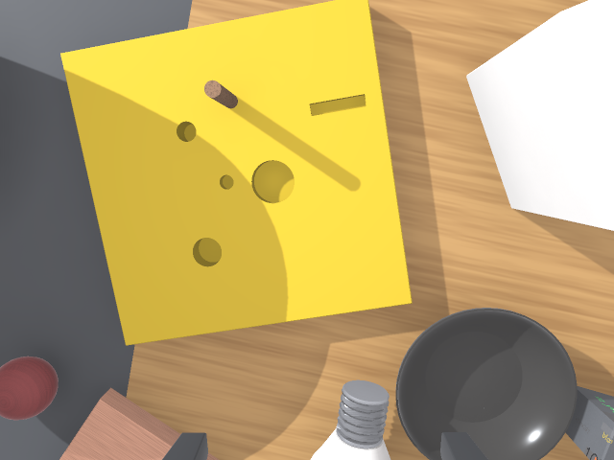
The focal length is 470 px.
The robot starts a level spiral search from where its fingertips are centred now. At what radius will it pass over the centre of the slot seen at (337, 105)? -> approx. 11cm
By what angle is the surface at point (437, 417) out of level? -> approx. 32 deg
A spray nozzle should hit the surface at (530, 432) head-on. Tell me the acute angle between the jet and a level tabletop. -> approx. 45 deg
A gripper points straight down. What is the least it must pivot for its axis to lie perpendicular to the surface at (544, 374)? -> approx. 39 deg
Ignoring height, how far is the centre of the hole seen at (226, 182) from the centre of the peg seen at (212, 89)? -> approx. 4cm
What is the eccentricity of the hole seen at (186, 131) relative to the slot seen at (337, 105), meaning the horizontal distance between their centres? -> approx. 8cm
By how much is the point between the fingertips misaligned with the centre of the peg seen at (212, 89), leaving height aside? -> approx. 12cm
